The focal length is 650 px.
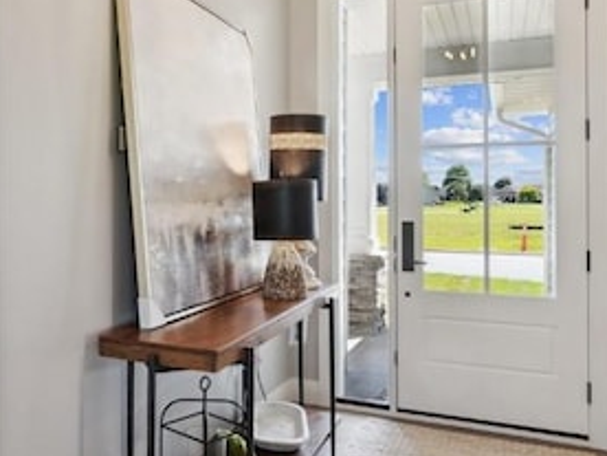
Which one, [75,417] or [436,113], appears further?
[436,113]

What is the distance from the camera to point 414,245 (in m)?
3.74

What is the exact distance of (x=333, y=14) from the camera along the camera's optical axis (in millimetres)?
3870

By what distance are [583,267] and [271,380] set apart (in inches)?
64.5

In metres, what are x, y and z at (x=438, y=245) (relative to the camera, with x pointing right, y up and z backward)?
(0.67, -0.09, -3.72)

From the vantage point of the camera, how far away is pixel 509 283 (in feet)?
12.0

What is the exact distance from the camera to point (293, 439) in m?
2.73

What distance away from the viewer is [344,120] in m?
3.95

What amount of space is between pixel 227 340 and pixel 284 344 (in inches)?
78.9

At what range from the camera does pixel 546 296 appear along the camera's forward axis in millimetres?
3638

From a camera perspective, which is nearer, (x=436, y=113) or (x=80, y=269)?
(x=80, y=269)

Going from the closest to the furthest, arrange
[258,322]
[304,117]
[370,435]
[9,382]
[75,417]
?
1. [9,382]
2. [75,417]
3. [258,322]
4. [304,117]
5. [370,435]

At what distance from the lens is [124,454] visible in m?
2.07

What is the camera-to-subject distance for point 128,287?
6.94 feet

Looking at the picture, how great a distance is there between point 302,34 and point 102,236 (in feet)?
7.71

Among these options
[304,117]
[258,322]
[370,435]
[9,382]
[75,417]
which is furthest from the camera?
[370,435]

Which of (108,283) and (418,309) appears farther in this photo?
(418,309)

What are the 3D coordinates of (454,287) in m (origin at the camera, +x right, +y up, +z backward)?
(0.75, -0.31, -3.71)

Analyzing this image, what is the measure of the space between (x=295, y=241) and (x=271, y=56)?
142 centimetres

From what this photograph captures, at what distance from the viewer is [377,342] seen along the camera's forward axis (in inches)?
225

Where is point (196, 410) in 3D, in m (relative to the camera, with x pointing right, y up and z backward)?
(-0.46, -0.76, -2.70)

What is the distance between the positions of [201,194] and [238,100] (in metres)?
0.67

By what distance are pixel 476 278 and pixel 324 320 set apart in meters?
0.85
